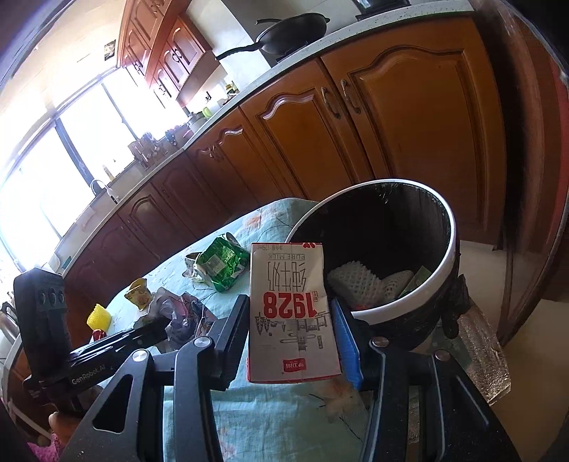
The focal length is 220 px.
distance from the yellow packet @ (139, 295) to the point at (349, 339): 426 mm.
the yellow packet @ (139, 295) depth estimate: 354 mm.
the point at (267, 179) z distance from camera: 1098 mm.
